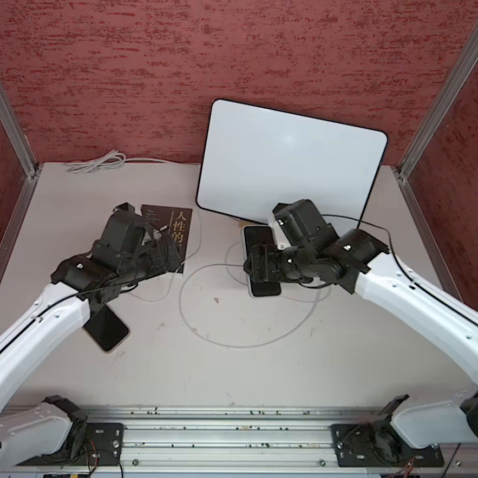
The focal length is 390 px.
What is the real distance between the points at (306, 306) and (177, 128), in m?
0.612
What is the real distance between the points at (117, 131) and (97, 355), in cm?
62.8
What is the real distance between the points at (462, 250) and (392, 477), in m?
0.577
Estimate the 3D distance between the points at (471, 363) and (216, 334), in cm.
53.8
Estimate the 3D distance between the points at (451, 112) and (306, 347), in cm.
73.9
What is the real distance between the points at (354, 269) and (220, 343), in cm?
45.6
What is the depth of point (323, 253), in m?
0.561
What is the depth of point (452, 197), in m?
1.055
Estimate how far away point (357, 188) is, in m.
0.924
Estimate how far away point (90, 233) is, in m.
1.063
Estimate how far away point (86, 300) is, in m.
0.526
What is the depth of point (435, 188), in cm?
112.9
